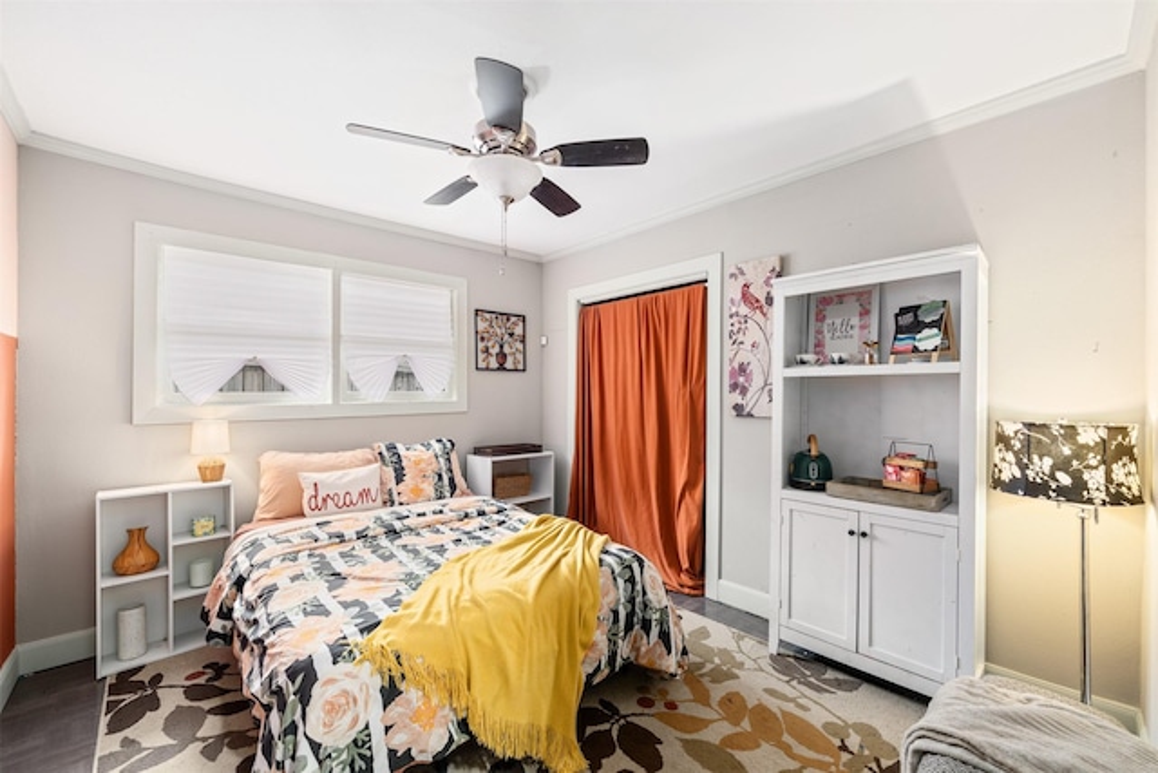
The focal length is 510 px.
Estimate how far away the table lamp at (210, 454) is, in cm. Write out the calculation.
Edge pixels: (209, 419), (209, 482)
Physical size ≈ 35.5 cm
Size in the image = 482 − 419 = 63 px
Depth = focal length × physical size ÷ size in the image = 510 × 35.5 ÷ 63 = 287.4 cm
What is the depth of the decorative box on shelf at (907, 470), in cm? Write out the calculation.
Edge pixels: (882, 467), (937, 467)
Physical size ≈ 25.2 cm
Size in the image = 937 − 882 = 55 px
Depth = focal length × physical size ÷ size in the image = 510 × 25.2 ÷ 55 = 233.7 cm
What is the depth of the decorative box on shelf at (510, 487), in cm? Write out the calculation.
Edge pixels: (493, 485), (531, 485)
Physical size ≈ 31.5 cm
Size in the image = 531 − 493 = 38 px
Depth = focal length × physical size ÷ size in the image = 510 × 31.5 ÷ 38 = 422.8 cm
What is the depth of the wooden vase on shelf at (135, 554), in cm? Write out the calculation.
Edge pixels: (135, 526), (135, 575)
Physical size ≈ 25.0 cm
Size in the image = 575 − 526 = 49 px
Depth = focal length × physical size ÷ size in the image = 510 × 25.0 ÷ 49 = 260.2 cm
